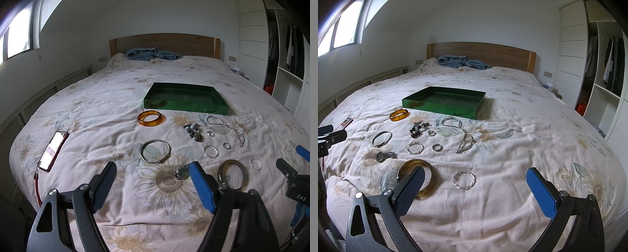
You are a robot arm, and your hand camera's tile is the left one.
What's the depth of the bed at x=108, y=108 in this frame?
[1] 62.4 cm [2] 43.2 cm [3] 130.4 cm [4] 90.2 cm
Answer: [2]
Depth reading at the phone at x=53, y=151?
[1] 12.8 cm [2] 131.6 cm [3] 27.9 cm [4] 60.6 cm
Answer: [3]
Estimate how far from the lens the point at x=68, y=145 is.
[1] 29.6 cm [2] 3.5 cm [3] 14.6 cm [4] 7.2 cm
Answer: [1]
Is the point at x=116, y=92 out past 40 cm from the camera?
[1] Yes [2] No
Answer: [1]
